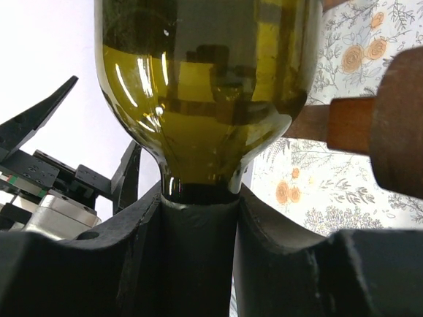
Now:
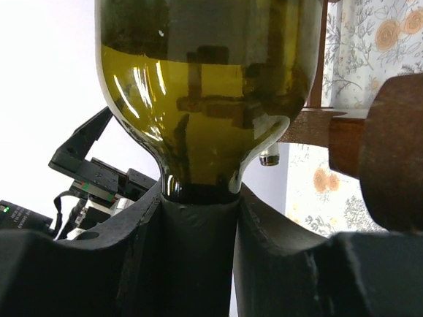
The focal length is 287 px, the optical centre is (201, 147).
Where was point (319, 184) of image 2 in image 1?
[281, 196]
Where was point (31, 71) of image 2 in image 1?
out of view
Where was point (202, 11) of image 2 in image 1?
moved
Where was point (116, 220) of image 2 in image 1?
on the gripper
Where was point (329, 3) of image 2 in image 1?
hidden
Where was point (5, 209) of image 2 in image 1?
out of view
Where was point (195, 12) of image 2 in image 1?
moved
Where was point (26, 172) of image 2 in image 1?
out of view
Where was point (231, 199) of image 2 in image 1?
on the gripper
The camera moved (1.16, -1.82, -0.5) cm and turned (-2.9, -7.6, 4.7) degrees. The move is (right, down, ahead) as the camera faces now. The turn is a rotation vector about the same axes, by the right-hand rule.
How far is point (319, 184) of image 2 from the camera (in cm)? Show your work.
In image 1: (281, 196)
Lens distortion: small
Corrected for the turn = (281, 196) rotated by (2.9, 7.6, -4.7) degrees = (326, 175)
Disparity in y = 175 - 184 = -9 px, too small to triangulate
Depth ≈ 53.8 cm
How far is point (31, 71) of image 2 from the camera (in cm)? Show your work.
In image 1: out of view, so can't triangulate
Depth ≈ 61.4 cm
